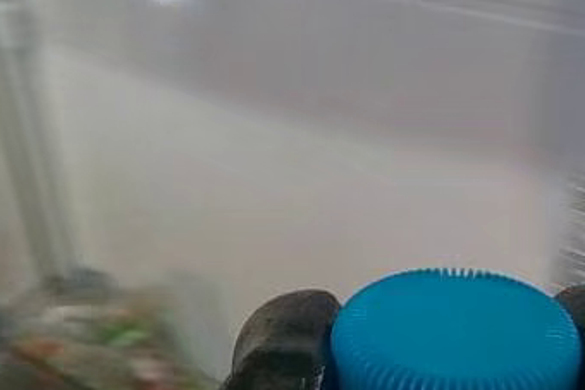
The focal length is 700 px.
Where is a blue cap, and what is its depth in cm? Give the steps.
Location: (456, 359)
Edges: (339, 386), (575, 386)
Apparent span = 575 − 339 = 236 px
Real span ≈ 2.5 cm
Distance = focal length × real span / apparent span = 700 × 2.5 / 236 = 7.4 cm
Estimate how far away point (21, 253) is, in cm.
72.0
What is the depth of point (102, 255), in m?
0.631
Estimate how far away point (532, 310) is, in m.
0.084
